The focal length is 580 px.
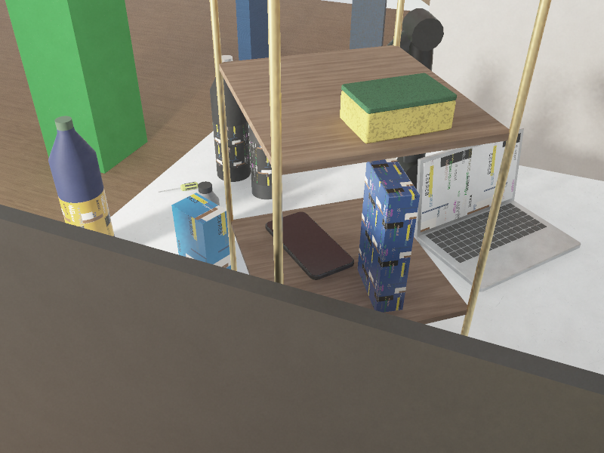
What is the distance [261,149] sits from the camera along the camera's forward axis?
1.36 meters

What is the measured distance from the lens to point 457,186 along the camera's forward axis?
1.30 metres

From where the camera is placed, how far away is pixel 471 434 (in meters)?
0.49

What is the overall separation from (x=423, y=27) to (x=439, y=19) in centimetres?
127.3

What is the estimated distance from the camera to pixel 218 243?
44.91 inches

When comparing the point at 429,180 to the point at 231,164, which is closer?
the point at 429,180

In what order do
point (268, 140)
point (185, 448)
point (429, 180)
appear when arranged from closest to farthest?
1. point (268, 140)
2. point (185, 448)
3. point (429, 180)

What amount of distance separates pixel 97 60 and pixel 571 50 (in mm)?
1995

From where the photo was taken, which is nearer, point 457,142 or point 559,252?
point 457,142

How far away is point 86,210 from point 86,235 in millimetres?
623

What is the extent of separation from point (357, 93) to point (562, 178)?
3.713 ft

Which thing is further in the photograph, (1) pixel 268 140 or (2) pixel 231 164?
(2) pixel 231 164

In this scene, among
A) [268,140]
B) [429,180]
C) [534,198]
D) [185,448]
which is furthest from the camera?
[534,198]

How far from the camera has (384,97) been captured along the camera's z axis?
1.907 ft

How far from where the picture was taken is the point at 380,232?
0.69 metres

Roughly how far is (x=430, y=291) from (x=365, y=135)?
29.1 centimetres

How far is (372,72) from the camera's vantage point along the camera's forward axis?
74.0cm

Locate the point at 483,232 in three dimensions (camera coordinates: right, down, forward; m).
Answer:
(0.408, 0.013, 1.314)

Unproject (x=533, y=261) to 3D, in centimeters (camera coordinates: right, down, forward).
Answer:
(48.7, 7.4, 123.0)

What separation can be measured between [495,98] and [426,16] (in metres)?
1.36

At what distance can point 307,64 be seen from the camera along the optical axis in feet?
2.50

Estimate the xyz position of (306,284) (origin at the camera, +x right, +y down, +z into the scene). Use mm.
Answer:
(7, 78, 791)

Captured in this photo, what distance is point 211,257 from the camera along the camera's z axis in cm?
114.3
